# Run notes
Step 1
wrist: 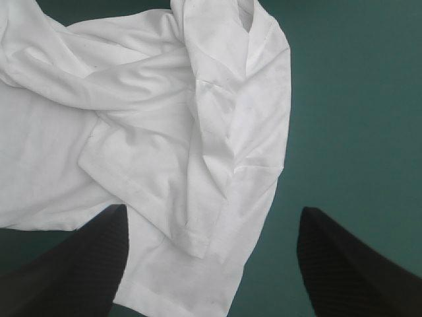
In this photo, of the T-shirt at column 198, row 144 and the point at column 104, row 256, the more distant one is the T-shirt at column 198, row 144.
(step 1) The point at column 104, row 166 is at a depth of 0.33 metres.
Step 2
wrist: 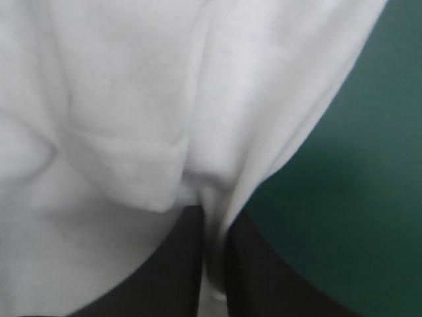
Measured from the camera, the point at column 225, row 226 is 0.11 metres away.
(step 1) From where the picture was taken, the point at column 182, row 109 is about 0.36 metres away.
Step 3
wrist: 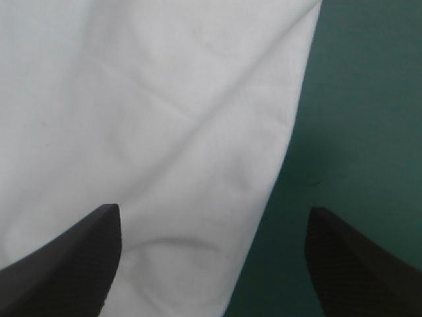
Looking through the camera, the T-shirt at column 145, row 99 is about 0.16 metres away.
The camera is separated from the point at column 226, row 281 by 0.18 metres.
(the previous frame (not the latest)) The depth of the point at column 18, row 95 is 0.10 metres.
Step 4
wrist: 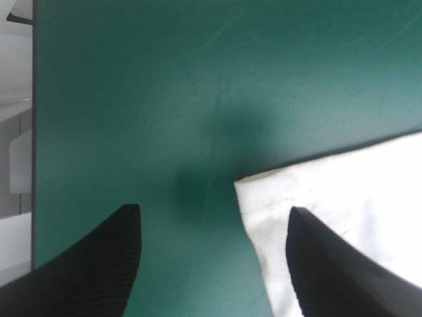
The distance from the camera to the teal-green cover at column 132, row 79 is 0.16 metres.
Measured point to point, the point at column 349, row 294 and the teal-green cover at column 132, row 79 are 0.13 metres apart.
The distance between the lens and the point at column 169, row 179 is 0.17 metres.
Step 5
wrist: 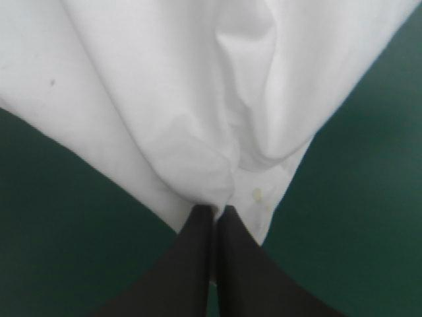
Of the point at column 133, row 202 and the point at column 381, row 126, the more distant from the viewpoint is the point at column 133, row 202.
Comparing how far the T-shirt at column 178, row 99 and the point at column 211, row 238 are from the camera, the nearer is the point at column 211, row 238.
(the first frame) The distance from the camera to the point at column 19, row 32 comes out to 0.35 metres.
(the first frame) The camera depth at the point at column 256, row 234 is 0.34 metres.
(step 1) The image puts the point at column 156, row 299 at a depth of 0.32 metres.
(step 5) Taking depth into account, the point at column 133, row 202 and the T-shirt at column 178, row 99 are 0.07 metres apart.
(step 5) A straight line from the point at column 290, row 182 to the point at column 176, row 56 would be 0.07 metres long.
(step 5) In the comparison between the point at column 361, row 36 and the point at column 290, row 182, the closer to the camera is the point at column 361, row 36.
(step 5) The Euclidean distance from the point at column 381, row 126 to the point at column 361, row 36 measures 0.04 metres.
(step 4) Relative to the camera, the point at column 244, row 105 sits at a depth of 0.16 metres.
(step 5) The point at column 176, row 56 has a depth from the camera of 0.13 metres.
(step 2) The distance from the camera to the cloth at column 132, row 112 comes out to 0.10 metres.
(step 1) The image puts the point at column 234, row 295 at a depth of 0.33 metres.
